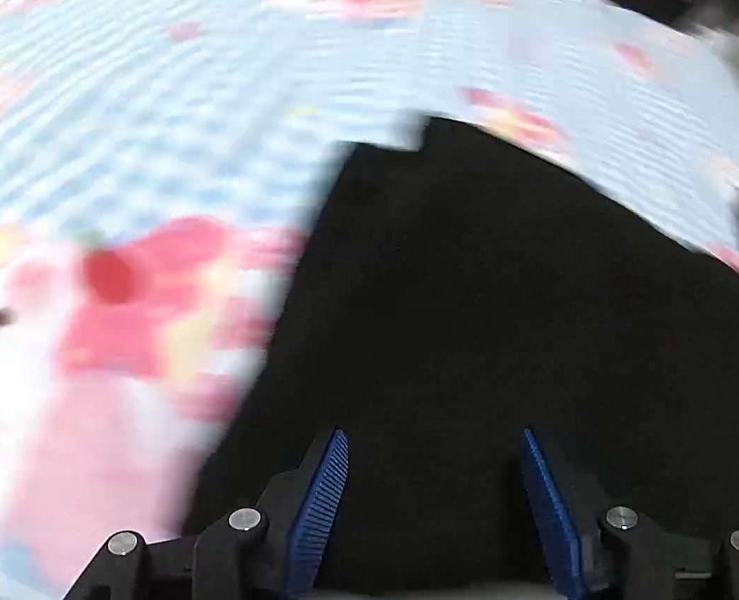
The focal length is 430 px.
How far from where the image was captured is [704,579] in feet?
0.158

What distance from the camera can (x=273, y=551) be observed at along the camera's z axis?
0.069 metres

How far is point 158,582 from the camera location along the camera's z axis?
0.062m

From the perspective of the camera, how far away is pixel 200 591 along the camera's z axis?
0.182ft

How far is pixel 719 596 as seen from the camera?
0.043 m

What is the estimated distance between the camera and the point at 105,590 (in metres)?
0.054

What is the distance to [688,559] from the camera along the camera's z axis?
0.052m
